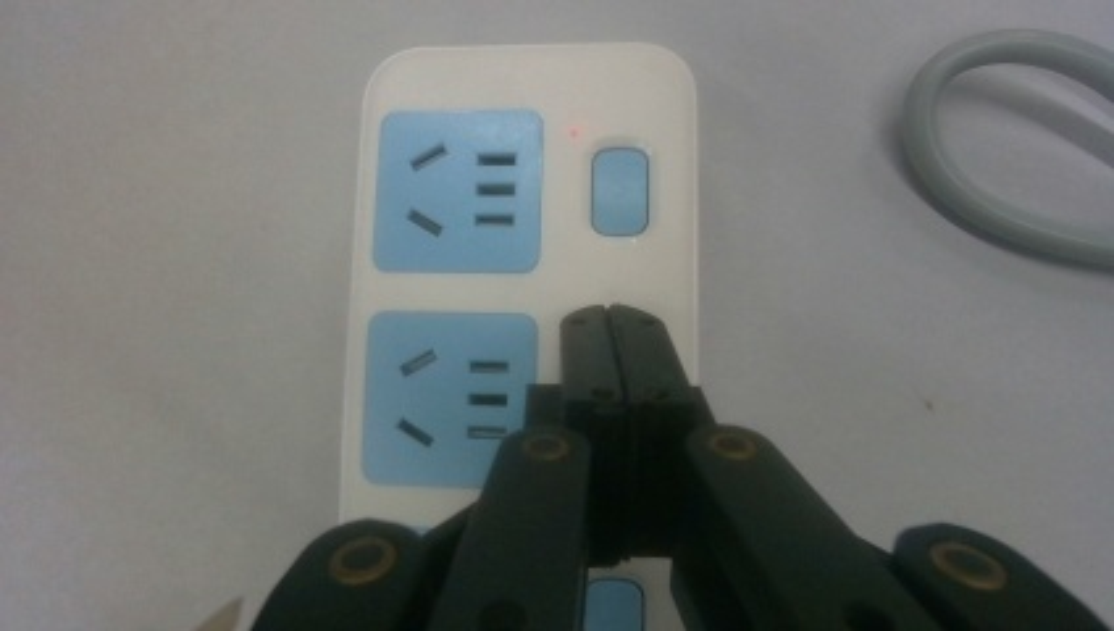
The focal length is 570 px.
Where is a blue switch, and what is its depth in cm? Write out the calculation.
Location: (618, 193)
Edge pixels: (620, 148), (620, 235)
Apparent size = 235 - 148 = 87 px
Real size ≈ 1.8 cm
Depth = focal length · real size / apparent size = 570 · 1.8 / 87 = 11.8 cm
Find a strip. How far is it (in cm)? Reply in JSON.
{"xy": [526, 80], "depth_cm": 11.9}
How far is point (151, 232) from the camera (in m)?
0.152
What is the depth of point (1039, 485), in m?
0.131
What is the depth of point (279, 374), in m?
0.146
